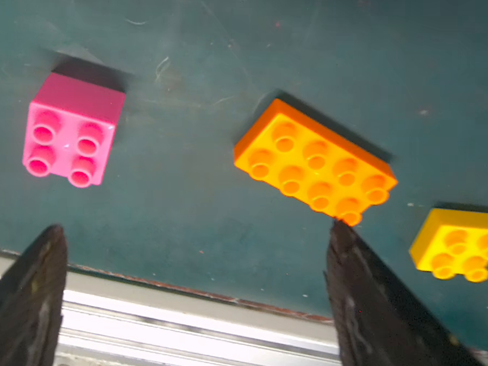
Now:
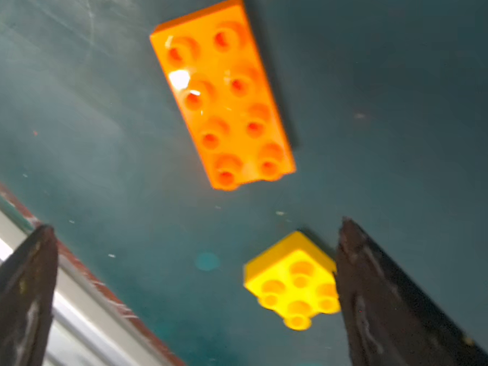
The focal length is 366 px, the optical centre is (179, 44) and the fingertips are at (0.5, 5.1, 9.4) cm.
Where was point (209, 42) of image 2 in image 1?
[275, 148]
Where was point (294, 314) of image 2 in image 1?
[472, 270]
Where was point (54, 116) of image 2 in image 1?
[205, 237]
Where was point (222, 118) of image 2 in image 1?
[321, 181]
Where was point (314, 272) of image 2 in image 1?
[467, 234]
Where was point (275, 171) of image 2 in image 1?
[382, 193]
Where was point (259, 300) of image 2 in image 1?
[435, 275]
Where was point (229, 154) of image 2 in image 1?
[343, 199]
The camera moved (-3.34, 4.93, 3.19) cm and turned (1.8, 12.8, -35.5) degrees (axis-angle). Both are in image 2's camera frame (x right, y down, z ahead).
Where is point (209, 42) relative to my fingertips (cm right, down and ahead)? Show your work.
Match in image 1: (275, 148)
Lens distortion: small
With the camera's turn undone = (275, 148) rotated by (-1.8, -12.8, 35.5) degrees = (116, 171)
Disparity in y = 171 − 42 = 129 px
Pixels from centre = 171 − 44 = 127 px
Depth = (focal length × move down − pixels from centre × move ahead) ÷ disparity = (366 × 4.93 − 127 × 3.19) ÷ 129 = (1804.38 − 405.13) ÷ 129 = 1399.25 ÷ 129 = 10.8 cm
Right of the camera = (x − centre x) × depth ÷ focal length = (209 − 179) × 10.8 ÷ 366 = 0.9 cm
Down from the camera = (y − centre y) × depth ÷ focal length = (42 − 44) × 10.8 ÷ 366 = -0.1 cm
From the fingertips = (right, down, depth) − fingertips = (0.9, -0.1, 10.8) − (0.5, 5.1, 9.4) = (0.4, -5.2, 1.4) cm
If I closed now, would that point be between the fingertips? no
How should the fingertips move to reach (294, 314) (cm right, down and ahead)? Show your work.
Match in image 1: (472, 270)
Lens distortion: small, but non-square pixels can throw off triangulation
Estimated depth ≈ 15.7 cm
Right of the camera ≈ 4.9 cm
Down from the camera ≈ 10.8 cm
From the fingertips = (right, down, depth) − fingertips = (4.9, 10.8, 15.7) − (0.5, 5.1, 9.4) = (4.4, 5.7, 6.3) cm
If I closed now, would that point be between the fingertips? no
